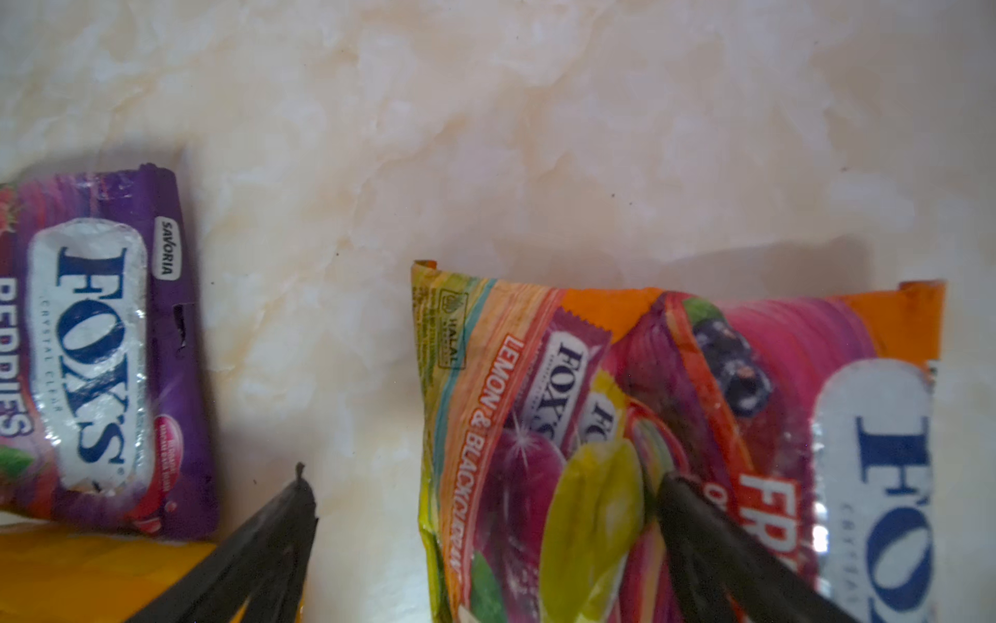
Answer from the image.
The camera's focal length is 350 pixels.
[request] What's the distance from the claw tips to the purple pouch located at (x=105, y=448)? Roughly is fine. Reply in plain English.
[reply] It's 14 cm.
